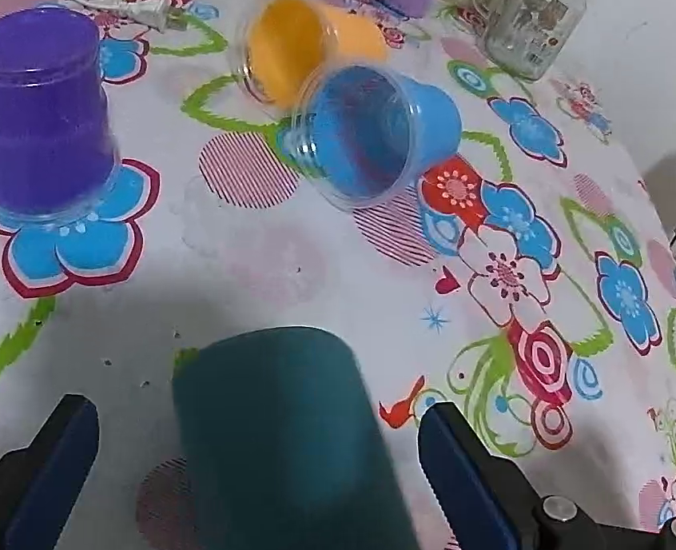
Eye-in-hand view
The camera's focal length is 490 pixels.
[INFO] Distance (the surface at (619, 14), the surface at (133, 426)): 734 mm
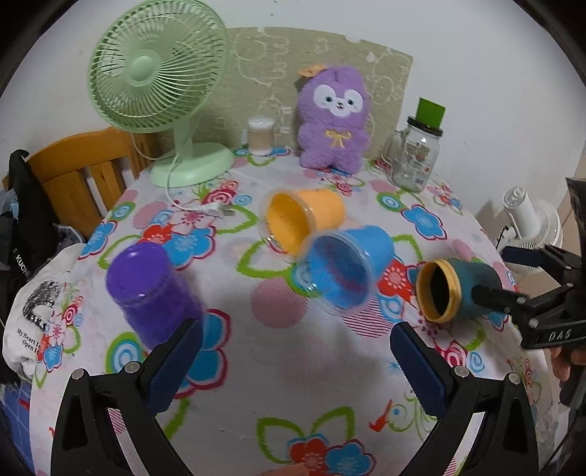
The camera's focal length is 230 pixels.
[INFO] Distance (the surface at (374, 272), the surface at (319, 278)): 66 mm
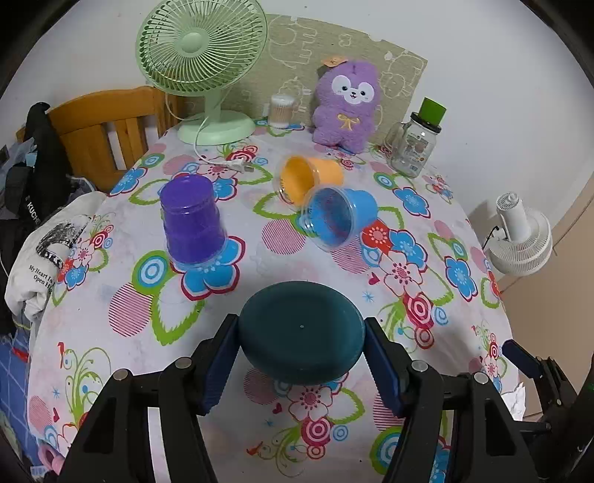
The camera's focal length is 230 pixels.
[INFO] Distance (the surface at (295, 328), the surface at (346, 174)): 367 mm
